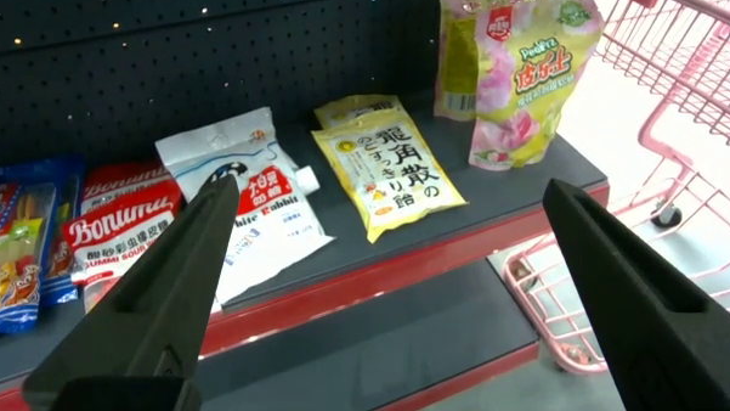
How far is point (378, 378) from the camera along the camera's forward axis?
2.369 ft

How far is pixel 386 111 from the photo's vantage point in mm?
576

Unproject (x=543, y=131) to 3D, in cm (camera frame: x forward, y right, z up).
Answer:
(50.6, 22.7, 9.3)

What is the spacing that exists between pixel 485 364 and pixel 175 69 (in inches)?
27.74

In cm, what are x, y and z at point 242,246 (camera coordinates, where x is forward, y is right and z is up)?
(41.7, -12.9, -4.3)

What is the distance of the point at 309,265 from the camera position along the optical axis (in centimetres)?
42.8

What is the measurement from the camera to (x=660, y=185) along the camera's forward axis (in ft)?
3.38

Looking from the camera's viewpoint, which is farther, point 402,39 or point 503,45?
point 402,39

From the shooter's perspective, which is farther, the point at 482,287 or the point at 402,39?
the point at 482,287

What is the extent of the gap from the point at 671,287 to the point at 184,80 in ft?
1.78

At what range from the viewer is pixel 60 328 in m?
0.38

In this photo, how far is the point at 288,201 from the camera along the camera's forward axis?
444 millimetres

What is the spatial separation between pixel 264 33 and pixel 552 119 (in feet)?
1.25

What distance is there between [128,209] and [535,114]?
1.575 ft

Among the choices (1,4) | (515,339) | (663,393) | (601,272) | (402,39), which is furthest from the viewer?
(515,339)

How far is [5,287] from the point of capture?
378 mm

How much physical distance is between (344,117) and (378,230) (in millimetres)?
205

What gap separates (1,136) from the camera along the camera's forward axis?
18.36 inches

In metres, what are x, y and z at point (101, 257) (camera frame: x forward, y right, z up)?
(0.397, -0.265, -0.052)

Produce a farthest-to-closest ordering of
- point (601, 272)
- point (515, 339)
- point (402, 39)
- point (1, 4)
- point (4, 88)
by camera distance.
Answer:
point (515, 339)
point (402, 39)
point (4, 88)
point (1, 4)
point (601, 272)

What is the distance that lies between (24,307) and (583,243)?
0.47 meters

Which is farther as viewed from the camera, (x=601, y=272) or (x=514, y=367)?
(x=514, y=367)

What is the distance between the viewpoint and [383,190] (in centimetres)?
46.8
